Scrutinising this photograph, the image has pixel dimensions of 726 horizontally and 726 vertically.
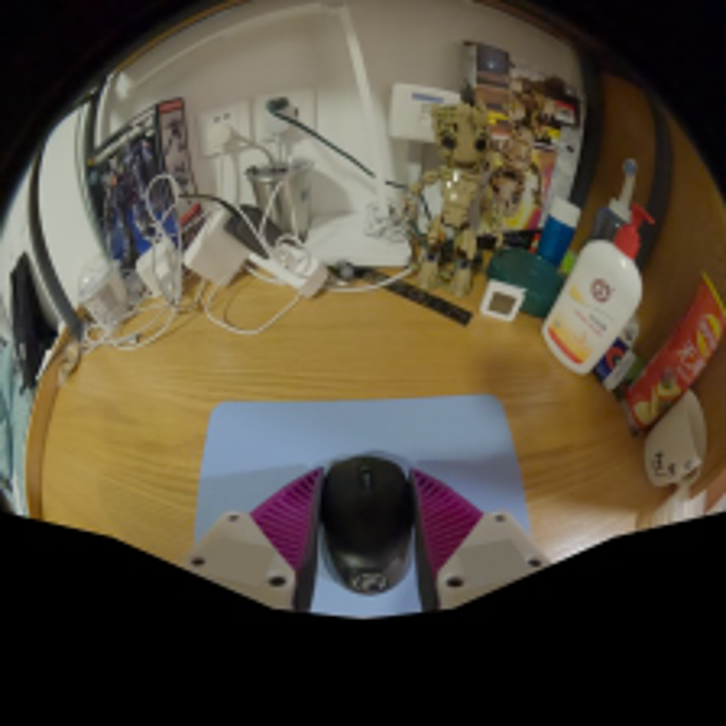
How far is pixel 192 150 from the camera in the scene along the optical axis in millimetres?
287

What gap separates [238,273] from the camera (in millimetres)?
363

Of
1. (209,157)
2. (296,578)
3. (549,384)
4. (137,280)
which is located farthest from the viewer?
(137,280)

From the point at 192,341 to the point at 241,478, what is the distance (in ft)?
0.580

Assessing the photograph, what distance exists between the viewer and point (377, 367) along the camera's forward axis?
26.7 cm

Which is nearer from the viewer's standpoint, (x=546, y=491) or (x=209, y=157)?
(x=546, y=491)

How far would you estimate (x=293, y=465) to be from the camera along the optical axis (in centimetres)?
20.8

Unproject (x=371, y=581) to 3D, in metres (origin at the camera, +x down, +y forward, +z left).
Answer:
(0.108, 0.107, -0.004)

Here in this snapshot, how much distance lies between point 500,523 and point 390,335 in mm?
224

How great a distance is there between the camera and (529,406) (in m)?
0.239

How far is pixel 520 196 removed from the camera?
318mm

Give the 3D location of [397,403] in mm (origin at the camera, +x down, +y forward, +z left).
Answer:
(36, 242, -29)

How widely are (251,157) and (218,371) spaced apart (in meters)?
0.331

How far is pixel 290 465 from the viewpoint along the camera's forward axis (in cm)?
20.8

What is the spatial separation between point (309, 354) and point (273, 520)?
0.630ft

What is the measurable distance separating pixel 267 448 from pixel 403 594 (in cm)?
15.7

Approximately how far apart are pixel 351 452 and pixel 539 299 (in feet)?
0.927

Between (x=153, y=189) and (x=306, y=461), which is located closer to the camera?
(x=306, y=461)

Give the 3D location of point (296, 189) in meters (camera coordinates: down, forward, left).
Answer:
(-0.222, 0.309, 0.086)

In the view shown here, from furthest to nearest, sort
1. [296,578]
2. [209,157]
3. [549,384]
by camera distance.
[209,157]
[549,384]
[296,578]

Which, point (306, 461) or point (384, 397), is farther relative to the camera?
point (384, 397)

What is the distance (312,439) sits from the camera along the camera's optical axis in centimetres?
22.1

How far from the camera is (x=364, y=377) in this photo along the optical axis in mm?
260
